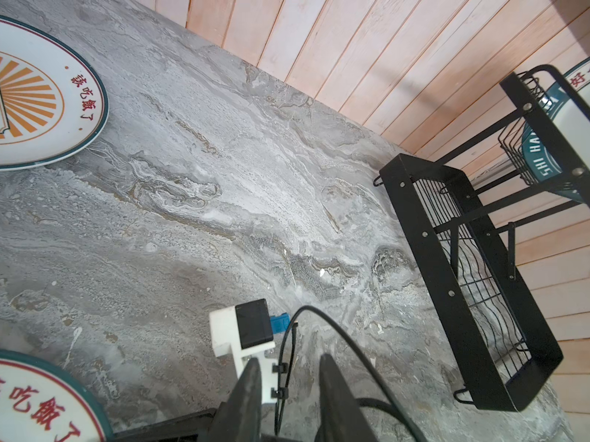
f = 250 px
Looking at the surface at (387,217) and the surface at (247,146), the one further back is the surface at (387,217).
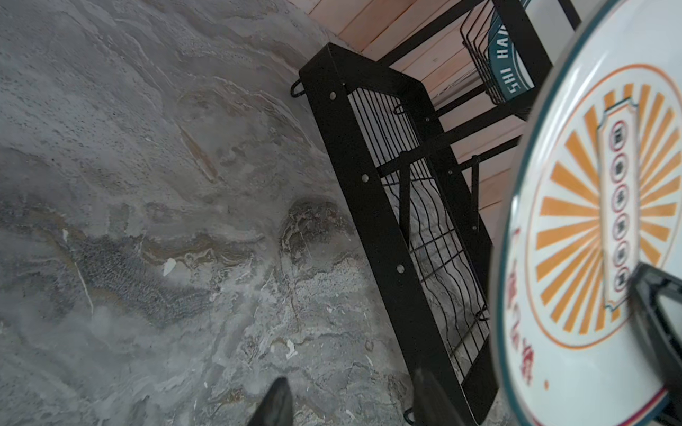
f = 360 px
Looking at the surface at (638,187) and the surface at (440,1), the one further back is the surface at (440,1).
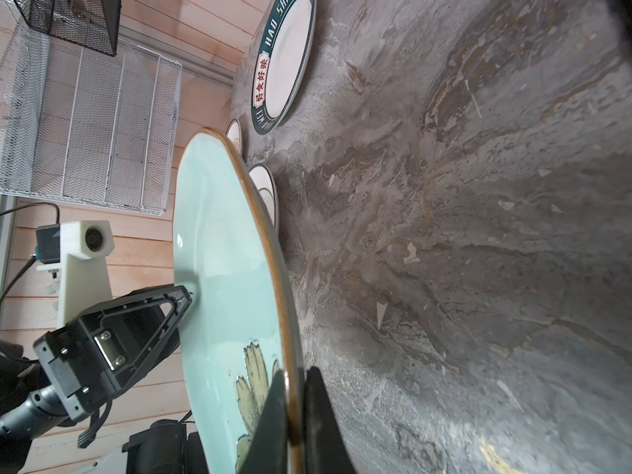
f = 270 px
Looking at the surface at (554,306) and the surface at (105,398), the one further back is the surface at (105,398).
